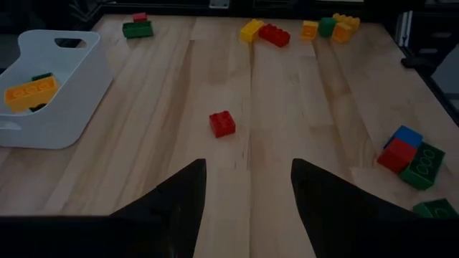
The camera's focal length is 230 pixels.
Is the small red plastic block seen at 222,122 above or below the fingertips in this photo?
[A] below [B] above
B

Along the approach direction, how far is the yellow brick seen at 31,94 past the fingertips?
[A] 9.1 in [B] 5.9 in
A

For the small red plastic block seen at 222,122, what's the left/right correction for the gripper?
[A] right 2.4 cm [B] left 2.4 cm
B

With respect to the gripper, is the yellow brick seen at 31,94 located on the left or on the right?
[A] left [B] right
A

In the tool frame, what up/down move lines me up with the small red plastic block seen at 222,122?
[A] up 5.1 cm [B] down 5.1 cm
B

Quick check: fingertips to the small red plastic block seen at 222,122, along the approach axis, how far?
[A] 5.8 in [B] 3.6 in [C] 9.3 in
C

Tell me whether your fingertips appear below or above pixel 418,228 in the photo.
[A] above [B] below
A

